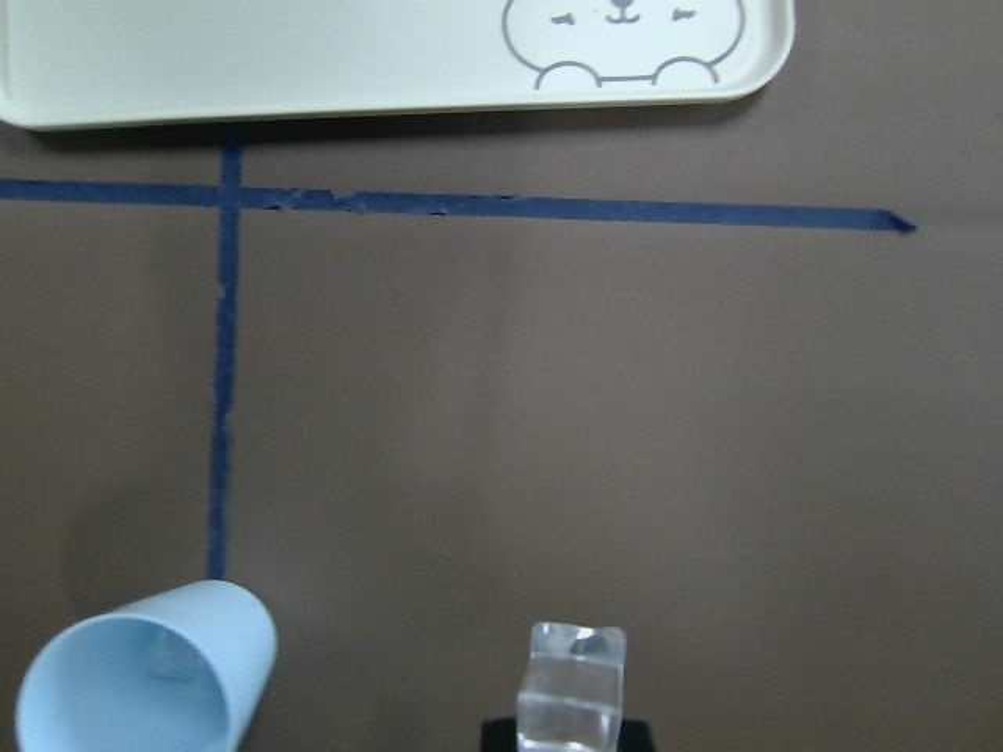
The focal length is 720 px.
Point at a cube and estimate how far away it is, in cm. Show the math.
Location: (575, 682)
Edge pixels: (522, 686), (622, 691)
Size in pixels = √((622 − 522)² + (691 − 686)²) = 100 px
True size ≈ 2.3 cm
Depth = focal length × true size / size in pixels = 720 × 2.3 / 100 = 16.6 cm
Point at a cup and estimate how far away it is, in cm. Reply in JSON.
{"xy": [143, 669], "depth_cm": 31.6}
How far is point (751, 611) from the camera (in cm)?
33.7
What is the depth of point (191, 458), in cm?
33.9
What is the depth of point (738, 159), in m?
0.338
